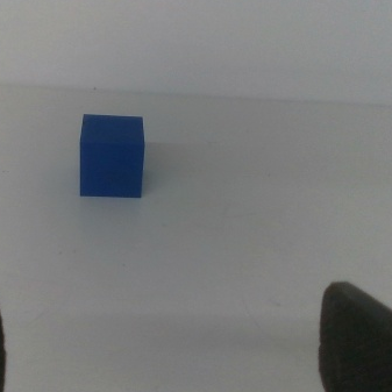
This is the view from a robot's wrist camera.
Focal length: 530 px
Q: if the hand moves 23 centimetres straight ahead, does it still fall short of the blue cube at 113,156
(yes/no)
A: Yes
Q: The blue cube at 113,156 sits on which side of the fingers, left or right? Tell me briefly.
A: Left, as far as I can tell.
